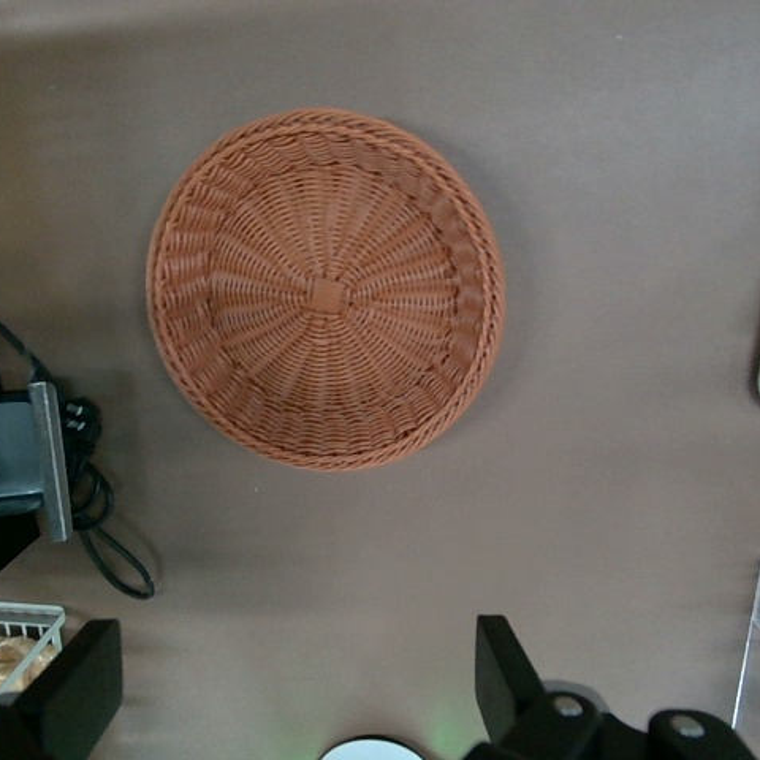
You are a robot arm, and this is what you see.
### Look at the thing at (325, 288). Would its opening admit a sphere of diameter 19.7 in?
nope

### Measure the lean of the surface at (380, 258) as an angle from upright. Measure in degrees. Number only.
89

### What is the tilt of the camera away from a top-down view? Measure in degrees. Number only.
18

